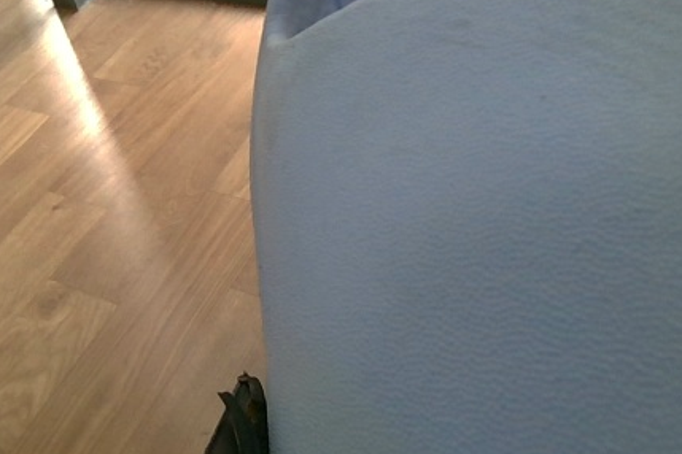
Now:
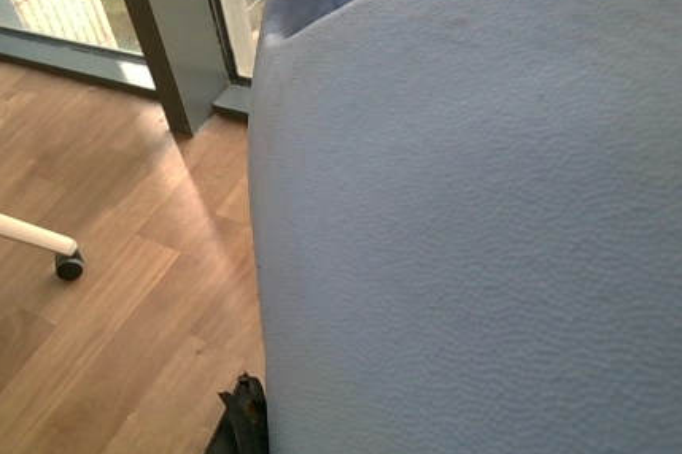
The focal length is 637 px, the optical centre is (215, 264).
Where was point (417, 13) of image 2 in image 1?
on the gripper
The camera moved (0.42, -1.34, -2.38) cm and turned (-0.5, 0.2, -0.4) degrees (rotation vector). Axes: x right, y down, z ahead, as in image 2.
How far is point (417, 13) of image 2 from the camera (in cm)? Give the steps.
In image 1: it moves with the camera, so can't triangulate
Estimated depth ≈ 7.1 cm
